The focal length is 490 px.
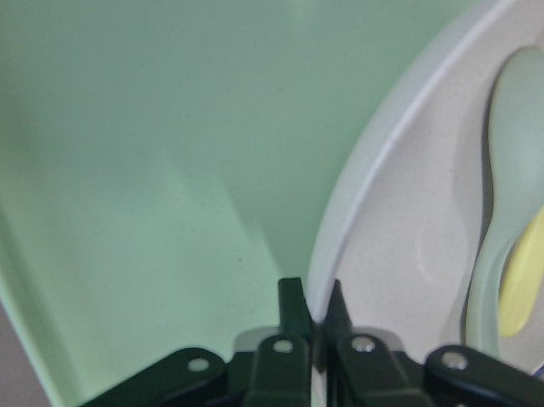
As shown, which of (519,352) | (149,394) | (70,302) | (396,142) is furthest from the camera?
(519,352)

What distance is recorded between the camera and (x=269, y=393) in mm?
89

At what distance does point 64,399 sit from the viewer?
0.536 ft

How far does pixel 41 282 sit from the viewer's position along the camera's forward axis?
0.152m

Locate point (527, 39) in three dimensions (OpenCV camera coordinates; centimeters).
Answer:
(8.5, -5.5, 16.2)

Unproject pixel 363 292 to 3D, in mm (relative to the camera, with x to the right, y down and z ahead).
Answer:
(34, 33, 182)

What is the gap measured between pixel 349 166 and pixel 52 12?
92mm

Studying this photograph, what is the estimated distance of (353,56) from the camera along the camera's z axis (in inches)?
7.18

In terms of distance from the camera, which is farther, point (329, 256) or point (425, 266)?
point (425, 266)

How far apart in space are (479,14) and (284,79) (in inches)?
2.58

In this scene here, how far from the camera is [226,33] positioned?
0.157 m

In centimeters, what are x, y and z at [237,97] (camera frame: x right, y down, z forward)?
(-1.2, -3.6, 16.5)

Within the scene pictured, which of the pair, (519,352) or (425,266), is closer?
(425,266)

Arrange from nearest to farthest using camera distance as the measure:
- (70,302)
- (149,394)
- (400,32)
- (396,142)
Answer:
(149,394)
(396,142)
(70,302)
(400,32)

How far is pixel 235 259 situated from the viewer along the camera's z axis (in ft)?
0.604

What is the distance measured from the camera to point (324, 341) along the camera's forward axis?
12.8 cm

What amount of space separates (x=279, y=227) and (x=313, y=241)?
1.8 cm

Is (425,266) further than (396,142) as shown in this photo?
Yes

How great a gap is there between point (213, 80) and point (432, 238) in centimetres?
10.4

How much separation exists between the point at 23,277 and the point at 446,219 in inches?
5.93

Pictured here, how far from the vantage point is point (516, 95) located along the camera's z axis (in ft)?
0.558

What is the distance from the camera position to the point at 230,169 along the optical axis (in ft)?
0.564

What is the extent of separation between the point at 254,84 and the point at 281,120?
1.7 centimetres
